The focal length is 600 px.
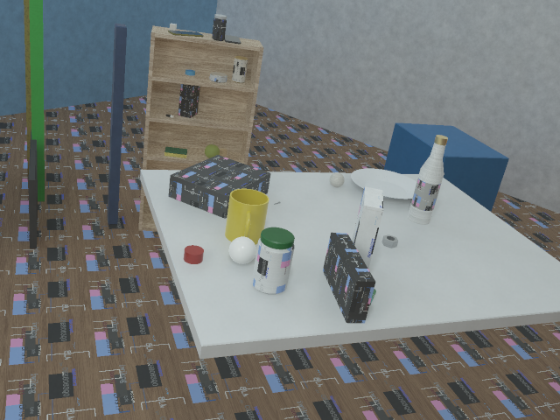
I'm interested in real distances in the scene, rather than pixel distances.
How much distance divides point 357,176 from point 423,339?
4.006 feet

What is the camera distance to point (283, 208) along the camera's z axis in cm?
150.0

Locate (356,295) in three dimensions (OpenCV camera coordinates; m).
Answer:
(0.137, 0.153, 1.067)

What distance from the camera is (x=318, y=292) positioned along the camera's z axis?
1171mm

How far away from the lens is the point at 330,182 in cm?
167.4

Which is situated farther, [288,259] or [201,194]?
[201,194]

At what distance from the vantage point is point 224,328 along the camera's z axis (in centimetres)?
102.1

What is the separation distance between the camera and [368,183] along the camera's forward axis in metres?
1.745

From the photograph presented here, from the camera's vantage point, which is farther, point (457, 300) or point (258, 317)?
point (457, 300)

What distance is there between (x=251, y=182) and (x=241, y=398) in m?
1.025

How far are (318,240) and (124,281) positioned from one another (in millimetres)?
1584

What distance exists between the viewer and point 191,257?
46.73 inches

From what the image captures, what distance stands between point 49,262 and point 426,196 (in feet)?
6.306

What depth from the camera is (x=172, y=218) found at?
1.360 m

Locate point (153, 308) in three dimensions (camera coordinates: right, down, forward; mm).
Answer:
(-543, 423, 2570)

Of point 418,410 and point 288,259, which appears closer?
point 288,259

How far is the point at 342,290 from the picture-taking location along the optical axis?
44.16 inches
